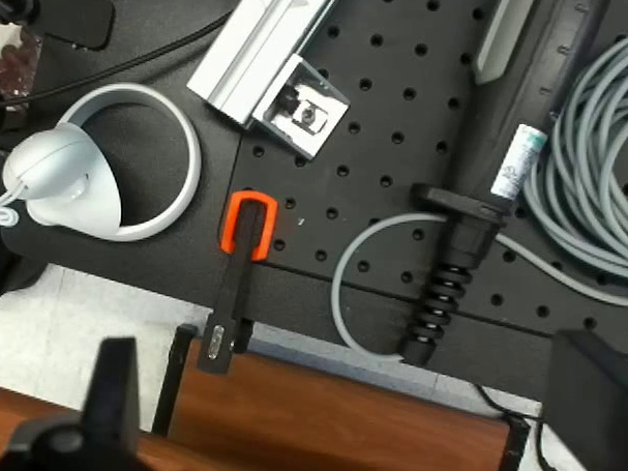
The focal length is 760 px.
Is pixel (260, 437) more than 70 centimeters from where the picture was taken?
yes

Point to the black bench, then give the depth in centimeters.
(405, 37), 48 centimeters

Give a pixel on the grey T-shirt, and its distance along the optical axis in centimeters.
I don't see a grey T-shirt.

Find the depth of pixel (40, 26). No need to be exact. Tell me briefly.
Pixel (40, 26) sits about 50 centimeters away.

